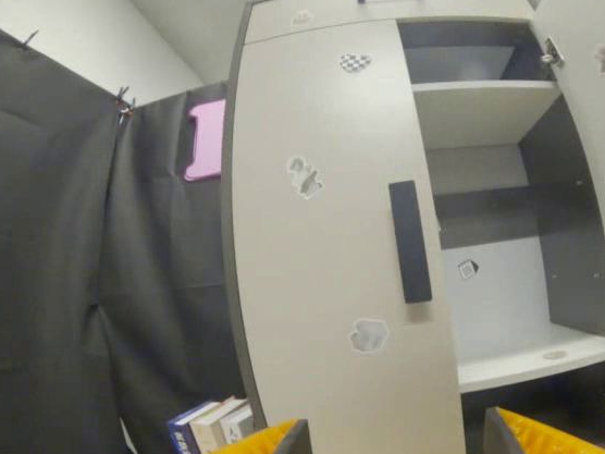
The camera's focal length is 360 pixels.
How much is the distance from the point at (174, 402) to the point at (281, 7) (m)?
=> Approximately 1.21m.
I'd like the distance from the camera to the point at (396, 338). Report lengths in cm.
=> Depth: 37cm.
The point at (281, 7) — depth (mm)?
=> Roughly 546mm from the viewpoint.
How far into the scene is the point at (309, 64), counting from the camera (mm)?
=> About 482mm.
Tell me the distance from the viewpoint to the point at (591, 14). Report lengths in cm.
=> It's about 24cm away.
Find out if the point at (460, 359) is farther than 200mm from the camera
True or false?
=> True.
